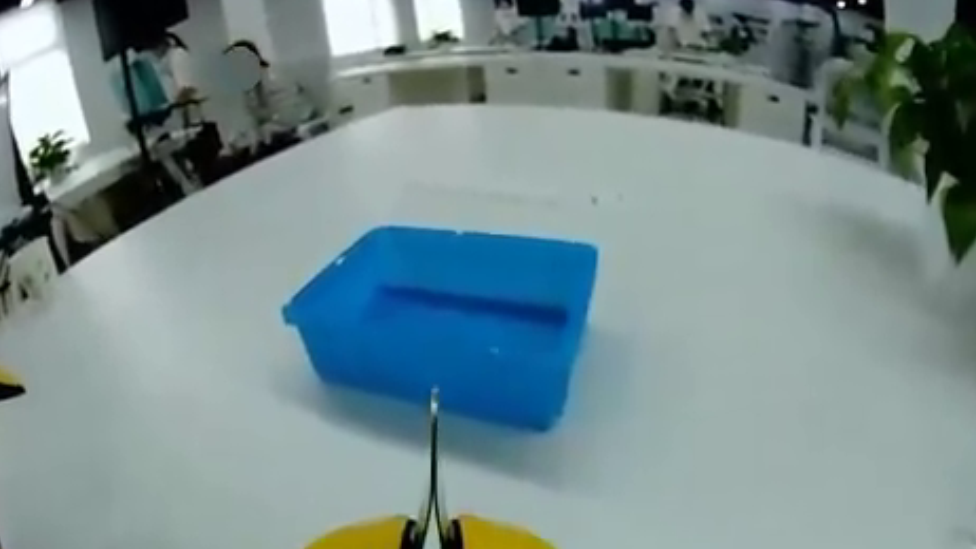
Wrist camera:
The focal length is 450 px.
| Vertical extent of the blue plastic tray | 53mm |
